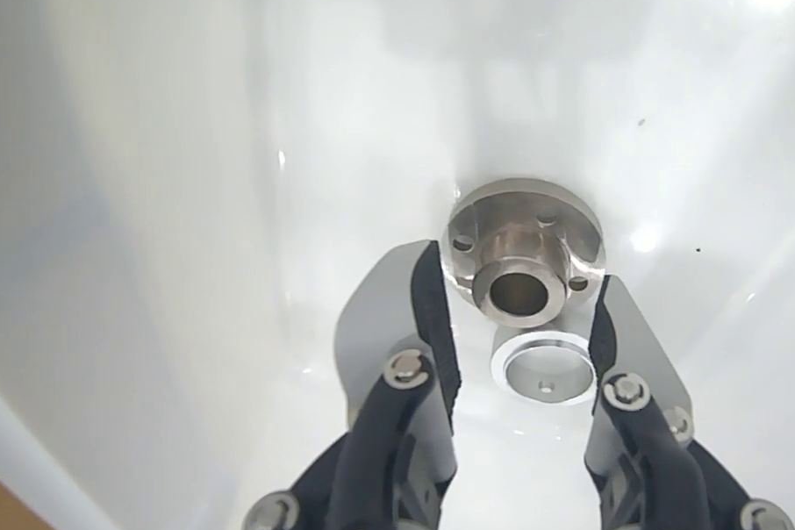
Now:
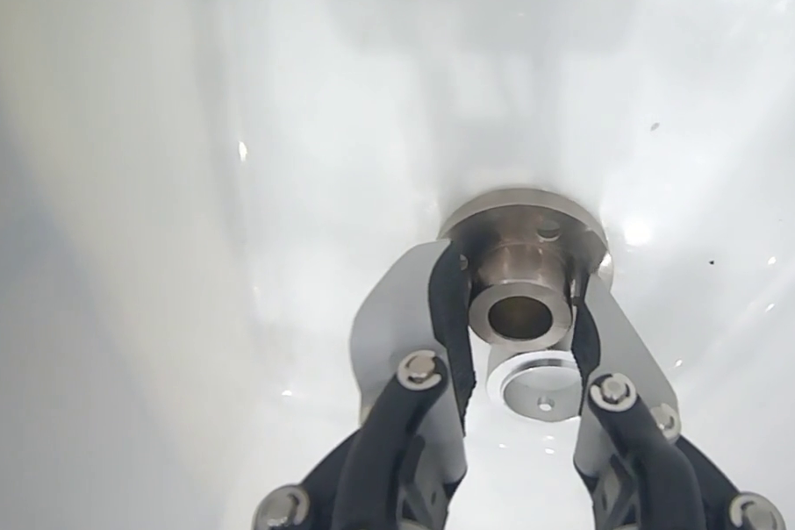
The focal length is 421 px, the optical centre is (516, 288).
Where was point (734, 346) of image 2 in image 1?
[725, 332]
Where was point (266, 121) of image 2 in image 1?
[302, 113]
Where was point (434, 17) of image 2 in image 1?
[451, 23]
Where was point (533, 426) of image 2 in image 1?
[535, 407]
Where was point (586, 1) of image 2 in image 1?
[582, 10]
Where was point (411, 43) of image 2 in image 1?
[431, 46]
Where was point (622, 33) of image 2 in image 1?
[614, 38]
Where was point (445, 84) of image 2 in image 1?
[459, 82]
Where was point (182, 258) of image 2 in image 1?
[220, 237]
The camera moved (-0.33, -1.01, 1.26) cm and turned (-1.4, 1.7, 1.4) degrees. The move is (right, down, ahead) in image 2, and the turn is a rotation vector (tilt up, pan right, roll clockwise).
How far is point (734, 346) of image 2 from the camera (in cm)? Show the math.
In image 1: (725, 332)
Lens distortion: small
With the camera's turn undone = (725, 332) rotated by (1.4, -1.7, -1.4) degrees = (710, 316)
Disparity in y = 316 - 346 = -30 px
Pixels from centre = 316 - 288 = 28 px
Depth = (focal length · move down - pixels from centre · move ahead) / disparity = (421 · (-1.01) - 28 · 1.26) / (-30) = (-425.21 - 35.28) / (-30) = -460.49 / (-30) = 15.3 cm
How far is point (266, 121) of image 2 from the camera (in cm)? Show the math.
In image 1: (302, 113)
Lens distortion: too large to triangulate
Depth by eye ≈ 10.9 cm
